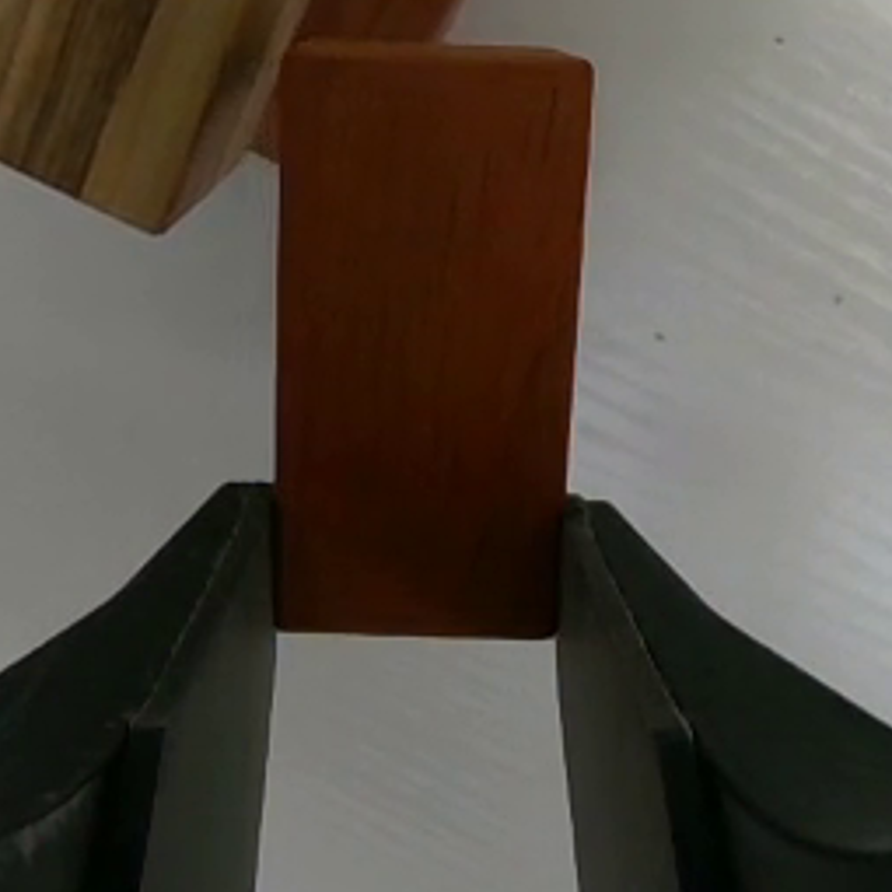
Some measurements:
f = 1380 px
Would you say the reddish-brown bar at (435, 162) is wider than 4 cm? no
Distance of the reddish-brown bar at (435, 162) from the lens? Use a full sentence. The depth of the reddish-brown bar at (435, 162) is 12.9 cm.
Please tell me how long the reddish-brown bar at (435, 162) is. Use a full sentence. The estimated length of the reddish-brown bar at (435, 162) is 6.0 cm.
